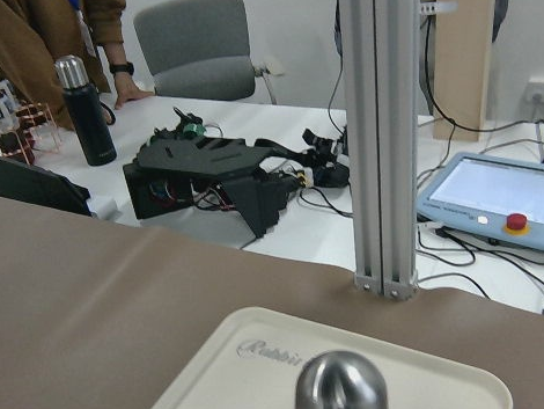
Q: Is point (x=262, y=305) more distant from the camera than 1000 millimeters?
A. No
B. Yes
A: A.
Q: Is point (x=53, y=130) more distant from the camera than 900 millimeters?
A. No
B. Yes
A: B.
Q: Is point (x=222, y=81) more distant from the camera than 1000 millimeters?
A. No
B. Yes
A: B.
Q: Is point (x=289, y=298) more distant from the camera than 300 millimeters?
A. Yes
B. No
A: A.
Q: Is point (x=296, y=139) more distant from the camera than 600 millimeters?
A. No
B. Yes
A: B.
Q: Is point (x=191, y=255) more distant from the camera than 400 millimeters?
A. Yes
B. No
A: A.
